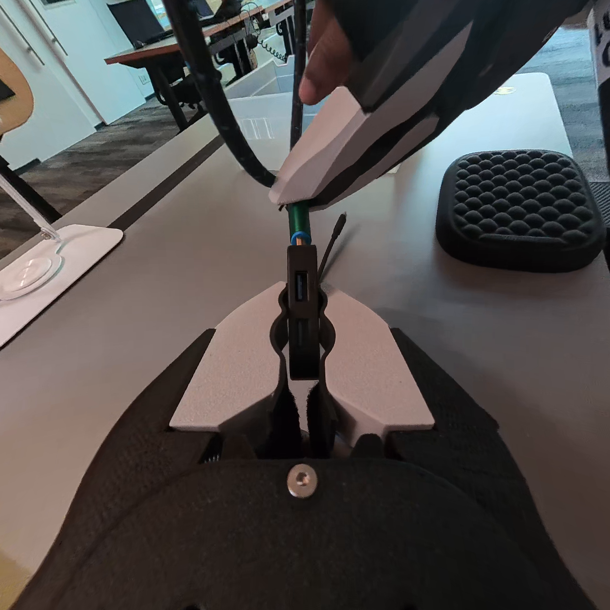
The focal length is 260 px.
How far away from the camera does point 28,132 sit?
320.2 cm

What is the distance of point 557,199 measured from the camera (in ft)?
0.782

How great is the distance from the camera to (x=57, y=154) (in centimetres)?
348.0

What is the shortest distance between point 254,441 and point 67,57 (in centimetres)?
560.5

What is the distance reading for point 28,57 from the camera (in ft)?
10.055

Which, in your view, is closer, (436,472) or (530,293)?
(436,472)

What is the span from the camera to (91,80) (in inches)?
143.28

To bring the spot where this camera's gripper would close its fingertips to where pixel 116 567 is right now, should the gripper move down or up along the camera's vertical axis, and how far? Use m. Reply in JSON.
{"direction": "down", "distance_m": 0.050}

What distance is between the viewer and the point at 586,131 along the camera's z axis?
1525mm

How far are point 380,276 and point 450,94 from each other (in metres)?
0.146

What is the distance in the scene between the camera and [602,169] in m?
1.311

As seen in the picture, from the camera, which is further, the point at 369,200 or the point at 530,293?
the point at 369,200

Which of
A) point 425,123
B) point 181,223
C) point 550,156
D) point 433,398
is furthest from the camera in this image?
point 181,223

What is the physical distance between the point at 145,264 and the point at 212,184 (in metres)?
0.192

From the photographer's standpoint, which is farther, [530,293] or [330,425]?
[530,293]

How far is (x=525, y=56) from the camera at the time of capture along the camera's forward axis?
0.392ft

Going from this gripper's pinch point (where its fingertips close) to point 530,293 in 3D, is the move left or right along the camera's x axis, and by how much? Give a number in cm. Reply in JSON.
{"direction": "right", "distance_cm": 18.2}

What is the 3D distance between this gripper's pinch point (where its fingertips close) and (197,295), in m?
0.178

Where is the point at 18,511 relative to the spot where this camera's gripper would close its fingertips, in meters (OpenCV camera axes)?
(-0.199, 0.154, 0.035)

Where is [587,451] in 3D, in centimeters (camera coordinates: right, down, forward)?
(15.7, 8.1, 14.2)

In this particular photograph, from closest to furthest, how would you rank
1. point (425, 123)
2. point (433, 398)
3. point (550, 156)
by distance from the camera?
point (433, 398) → point (425, 123) → point (550, 156)

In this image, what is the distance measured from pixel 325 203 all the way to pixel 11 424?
0.321 metres

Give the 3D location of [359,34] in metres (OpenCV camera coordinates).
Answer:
(0.019, -0.096, 0.091)

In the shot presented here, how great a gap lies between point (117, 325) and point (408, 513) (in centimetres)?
31.5

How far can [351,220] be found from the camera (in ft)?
1.009

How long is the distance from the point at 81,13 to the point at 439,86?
588.3 cm

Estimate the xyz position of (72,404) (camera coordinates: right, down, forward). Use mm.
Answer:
(-203, 87, 224)
